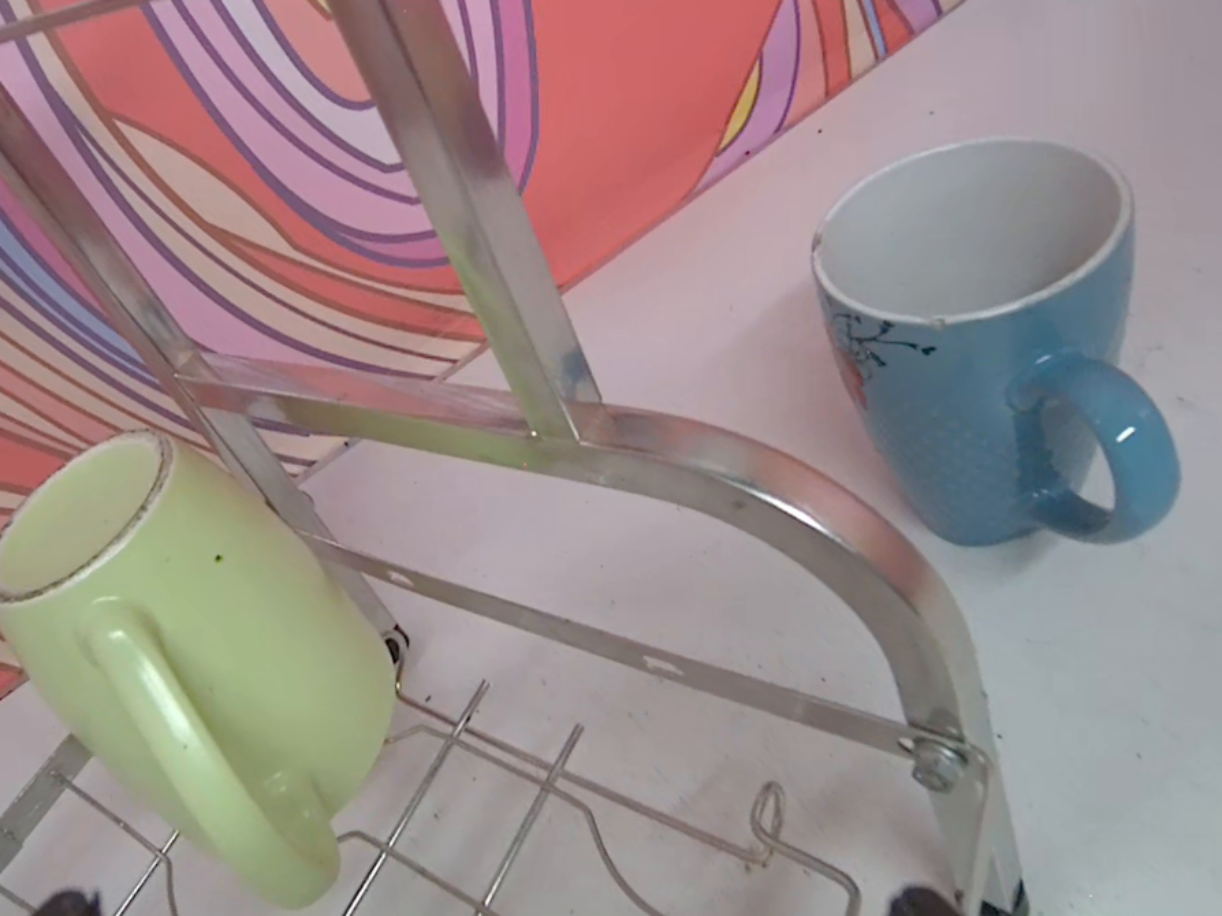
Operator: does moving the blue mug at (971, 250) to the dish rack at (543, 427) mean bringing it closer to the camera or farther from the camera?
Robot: closer
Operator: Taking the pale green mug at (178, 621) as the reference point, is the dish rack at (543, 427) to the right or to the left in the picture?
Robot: right
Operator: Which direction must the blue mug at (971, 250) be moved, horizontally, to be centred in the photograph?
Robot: left
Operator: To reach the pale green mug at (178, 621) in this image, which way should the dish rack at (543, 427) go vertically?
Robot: down
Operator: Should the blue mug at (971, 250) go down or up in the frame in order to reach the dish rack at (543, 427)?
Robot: down
